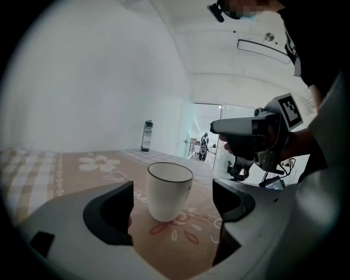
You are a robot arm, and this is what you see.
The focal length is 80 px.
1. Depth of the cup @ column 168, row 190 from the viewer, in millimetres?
Roughly 94 mm.
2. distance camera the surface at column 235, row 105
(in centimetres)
228.4 cm.
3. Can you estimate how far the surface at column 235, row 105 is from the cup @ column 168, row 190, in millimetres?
Approximately 3219 mm.
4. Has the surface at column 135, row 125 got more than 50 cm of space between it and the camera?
Yes.
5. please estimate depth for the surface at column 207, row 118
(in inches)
Looks like 113.3 in.
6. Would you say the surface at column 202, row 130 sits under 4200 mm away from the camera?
Yes.
